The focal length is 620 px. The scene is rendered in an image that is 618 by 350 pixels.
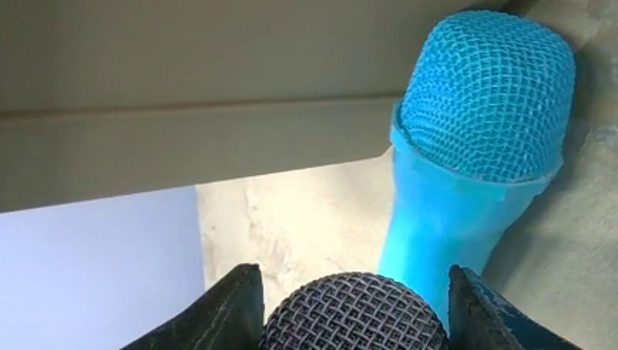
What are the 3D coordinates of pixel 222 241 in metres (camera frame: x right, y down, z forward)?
(-0.074, 0.059, 0.550)

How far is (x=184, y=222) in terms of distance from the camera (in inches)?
26.66

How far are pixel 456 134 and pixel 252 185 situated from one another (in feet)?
1.030

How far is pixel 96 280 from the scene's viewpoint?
64.5cm

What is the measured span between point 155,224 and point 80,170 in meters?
0.490

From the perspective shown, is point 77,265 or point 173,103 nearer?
point 173,103

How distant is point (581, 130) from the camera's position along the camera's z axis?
17.1 cm

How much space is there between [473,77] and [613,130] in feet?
0.145

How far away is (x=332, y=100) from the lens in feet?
0.660

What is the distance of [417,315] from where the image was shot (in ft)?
0.399

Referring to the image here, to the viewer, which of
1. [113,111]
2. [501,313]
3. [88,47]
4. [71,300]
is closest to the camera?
[501,313]

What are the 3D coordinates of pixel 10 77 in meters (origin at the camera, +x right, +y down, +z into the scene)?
(-0.064, -0.021, 0.141)

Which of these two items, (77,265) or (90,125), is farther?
(77,265)

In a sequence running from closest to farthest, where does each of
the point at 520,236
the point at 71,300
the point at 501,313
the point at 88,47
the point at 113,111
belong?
1. the point at 501,313
2. the point at 88,47
3. the point at 113,111
4. the point at 520,236
5. the point at 71,300

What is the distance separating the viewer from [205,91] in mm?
174

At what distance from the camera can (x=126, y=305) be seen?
65.7 cm

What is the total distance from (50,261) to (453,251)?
54.1cm

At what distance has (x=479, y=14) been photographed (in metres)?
0.162

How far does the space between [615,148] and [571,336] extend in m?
0.060

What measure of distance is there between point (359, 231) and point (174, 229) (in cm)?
40.6

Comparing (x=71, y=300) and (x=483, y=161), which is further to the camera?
(x=71, y=300)

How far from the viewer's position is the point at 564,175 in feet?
0.582

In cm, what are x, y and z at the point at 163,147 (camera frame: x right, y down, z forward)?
(-4.4, -0.8, 19.3)
